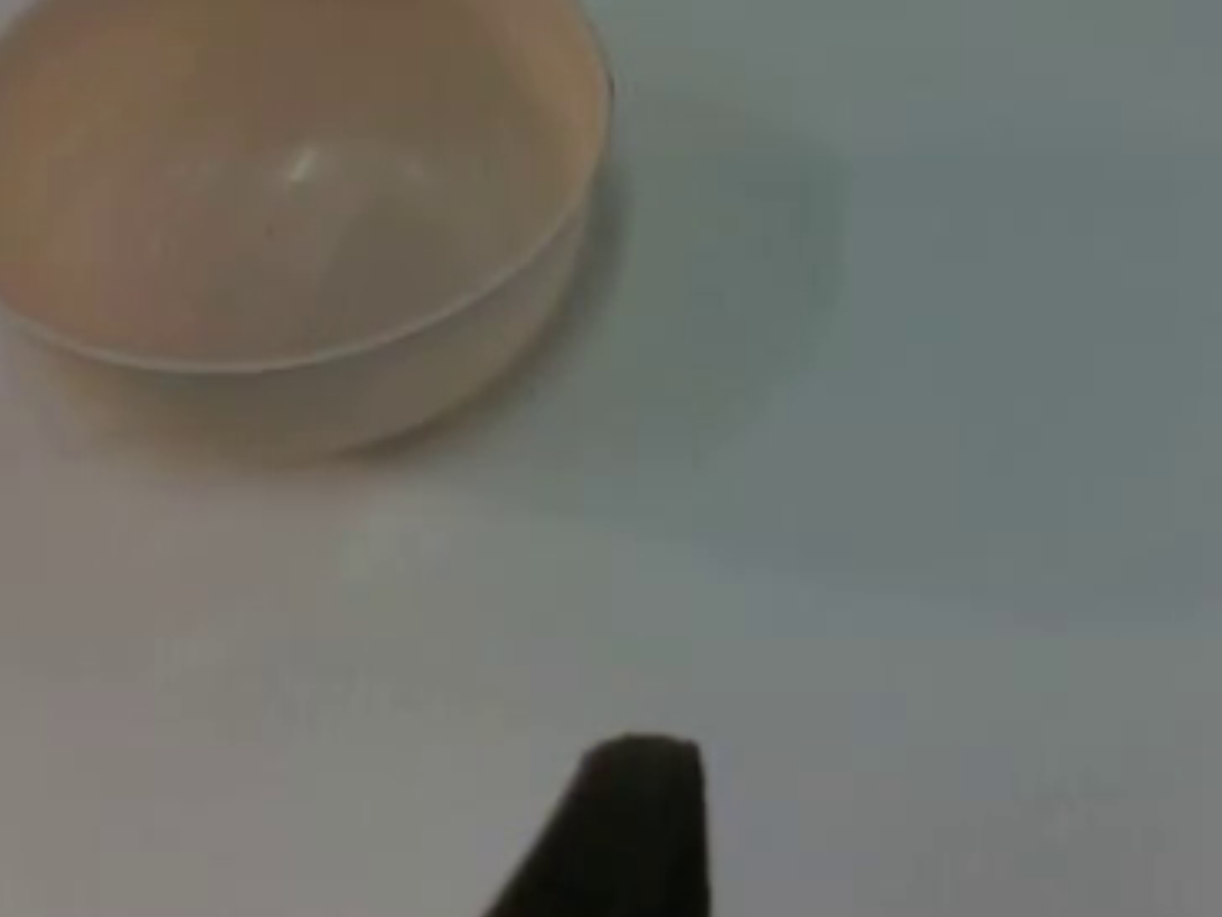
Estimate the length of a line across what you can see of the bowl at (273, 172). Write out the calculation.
Real span ≈ 14.2 cm
Opposite edges: (1, 37), (580, 262)
Span in the image = √((580 − 1)² + (262 − 37)²) = 621 px
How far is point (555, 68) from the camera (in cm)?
48.4
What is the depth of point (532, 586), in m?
0.452
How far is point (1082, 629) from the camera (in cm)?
44.3
